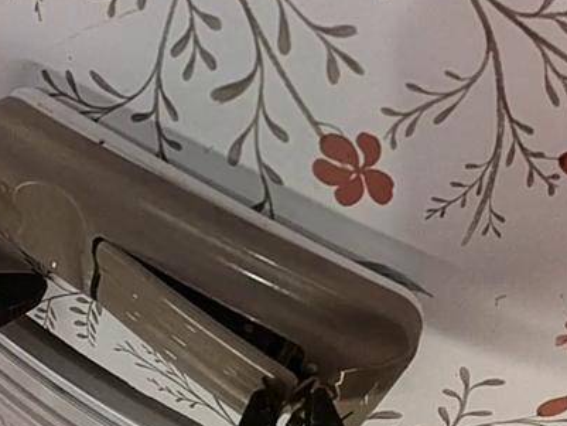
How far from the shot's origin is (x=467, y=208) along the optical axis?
98 millimetres

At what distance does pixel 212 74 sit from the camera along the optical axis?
0.106 m

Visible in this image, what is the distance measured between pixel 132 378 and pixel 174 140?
105 mm

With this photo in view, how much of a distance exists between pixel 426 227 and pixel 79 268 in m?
0.085

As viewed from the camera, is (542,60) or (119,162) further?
(119,162)

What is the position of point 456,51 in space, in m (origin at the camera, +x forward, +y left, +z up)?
(0.085, -0.033, 0.030)

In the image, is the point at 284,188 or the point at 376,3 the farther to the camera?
the point at 284,188

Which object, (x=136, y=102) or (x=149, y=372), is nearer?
(x=136, y=102)

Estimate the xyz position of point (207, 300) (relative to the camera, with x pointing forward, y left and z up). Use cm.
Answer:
(10.9, 1.7, -2.0)

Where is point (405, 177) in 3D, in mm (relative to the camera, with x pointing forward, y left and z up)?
(100, -26, 7)

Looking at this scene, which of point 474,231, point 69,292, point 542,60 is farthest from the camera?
point 69,292

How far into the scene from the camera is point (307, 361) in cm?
10.3

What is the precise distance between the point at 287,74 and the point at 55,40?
2.77 inches

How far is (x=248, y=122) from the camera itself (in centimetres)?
10.8

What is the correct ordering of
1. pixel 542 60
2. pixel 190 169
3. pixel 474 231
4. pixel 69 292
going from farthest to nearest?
pixel 69 292 → pixel 190 169 → pixel 474 231 → pixel 542 60

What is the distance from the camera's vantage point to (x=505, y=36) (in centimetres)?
8.0

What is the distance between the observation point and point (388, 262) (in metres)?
0.111

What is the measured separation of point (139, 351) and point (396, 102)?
12.6cm

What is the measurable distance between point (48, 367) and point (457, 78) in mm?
211

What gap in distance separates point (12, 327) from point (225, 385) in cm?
15.7

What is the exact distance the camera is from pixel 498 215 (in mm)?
96

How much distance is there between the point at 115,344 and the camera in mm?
169

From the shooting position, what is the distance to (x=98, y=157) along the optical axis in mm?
109
